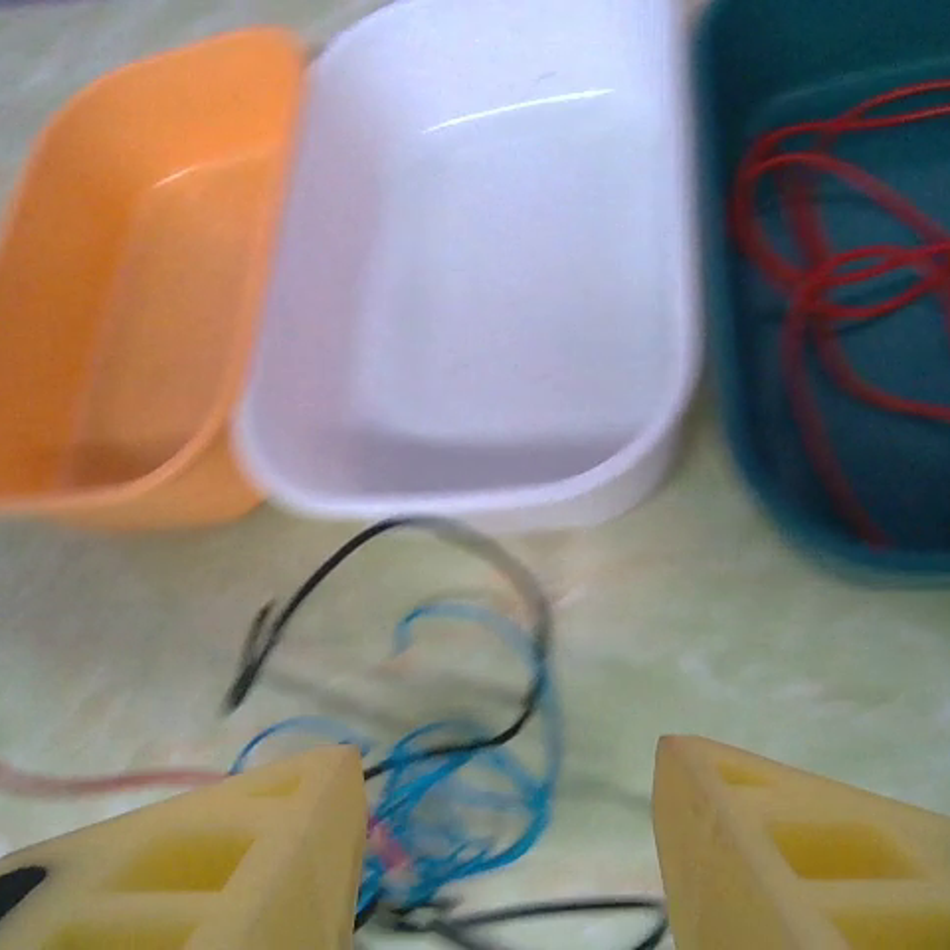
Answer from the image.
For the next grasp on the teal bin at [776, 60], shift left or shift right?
right
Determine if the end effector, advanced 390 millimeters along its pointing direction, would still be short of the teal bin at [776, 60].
No
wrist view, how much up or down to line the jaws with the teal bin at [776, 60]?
96 millimeters up relative to the gripper axis.
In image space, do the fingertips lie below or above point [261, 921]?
The fingertips appear above point [261, 921] in the shot.
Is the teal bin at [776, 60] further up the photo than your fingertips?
Yes.
